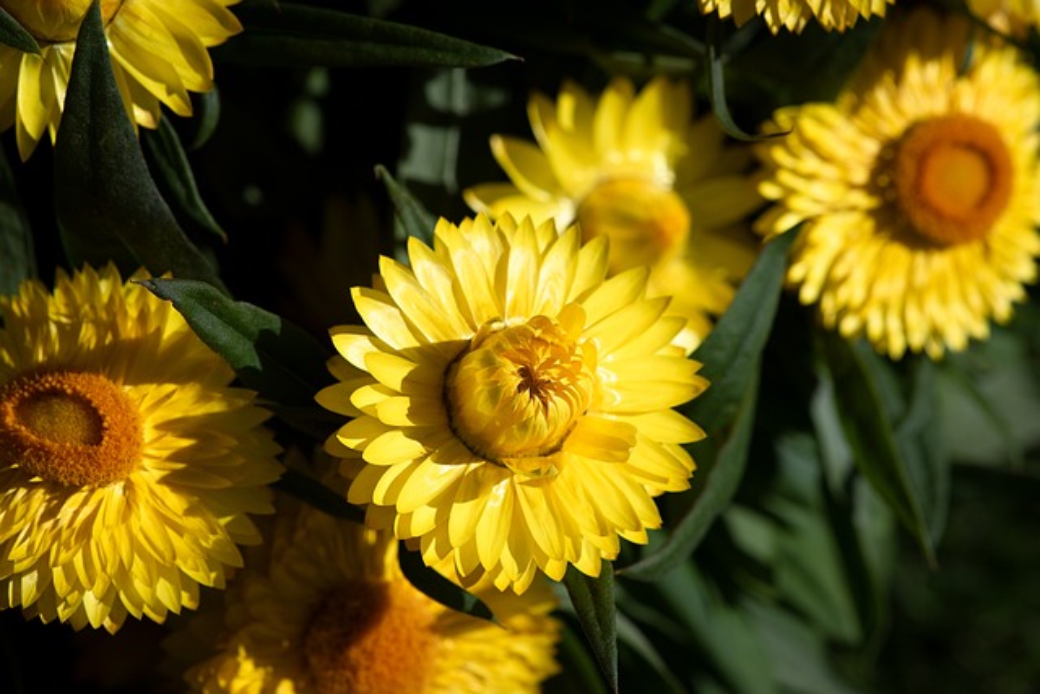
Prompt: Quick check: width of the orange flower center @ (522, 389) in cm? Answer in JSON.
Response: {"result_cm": 2.7}

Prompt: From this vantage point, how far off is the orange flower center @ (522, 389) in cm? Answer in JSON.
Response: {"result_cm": 27.1}

